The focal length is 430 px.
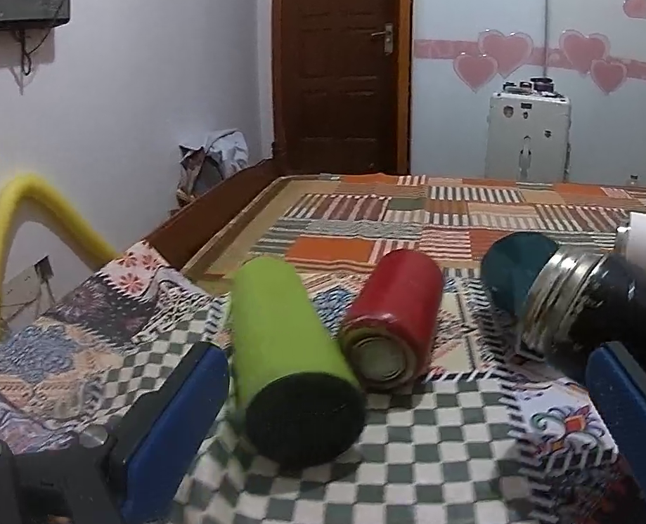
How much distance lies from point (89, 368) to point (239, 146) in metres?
1.75

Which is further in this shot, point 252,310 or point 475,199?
point 475,199

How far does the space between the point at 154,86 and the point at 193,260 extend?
1.15 metres

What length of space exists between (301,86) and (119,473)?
2.98 meters

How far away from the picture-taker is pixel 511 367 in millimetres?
281

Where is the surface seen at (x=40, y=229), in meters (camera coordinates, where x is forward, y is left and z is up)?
(1.142, 0.898, 0.075)

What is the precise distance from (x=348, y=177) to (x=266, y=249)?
0.59 m

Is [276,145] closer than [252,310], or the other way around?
[252,310]

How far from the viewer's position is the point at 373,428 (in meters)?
0.25

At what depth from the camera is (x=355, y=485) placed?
20.8cm

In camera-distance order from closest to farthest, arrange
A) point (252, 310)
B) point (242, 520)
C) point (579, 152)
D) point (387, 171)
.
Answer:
point (242, 520)
point (252, 310)
point (579, 152)
point (387, 171)

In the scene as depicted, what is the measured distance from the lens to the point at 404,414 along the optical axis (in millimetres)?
254

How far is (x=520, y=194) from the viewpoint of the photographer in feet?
3.98

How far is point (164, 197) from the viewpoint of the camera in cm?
187.0

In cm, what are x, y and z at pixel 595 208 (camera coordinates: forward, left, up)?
(108.0, -79.2, 14.7)

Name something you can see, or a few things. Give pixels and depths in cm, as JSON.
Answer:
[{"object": "patchwork quilt", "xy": [352, 479], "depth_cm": 21.3}, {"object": "green cup", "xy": [282, 338], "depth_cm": 23.7}, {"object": "teal cup", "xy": [510, 269], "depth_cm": 29.9}, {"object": "black cup", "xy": [640, 324], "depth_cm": 13.9}, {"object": "brown door", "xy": [338, 29], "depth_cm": 254.7}, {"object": "red cup", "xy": [395, 324], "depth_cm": 25.4}]

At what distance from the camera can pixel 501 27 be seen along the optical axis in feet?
5.94

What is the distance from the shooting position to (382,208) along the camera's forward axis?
3.810 feet
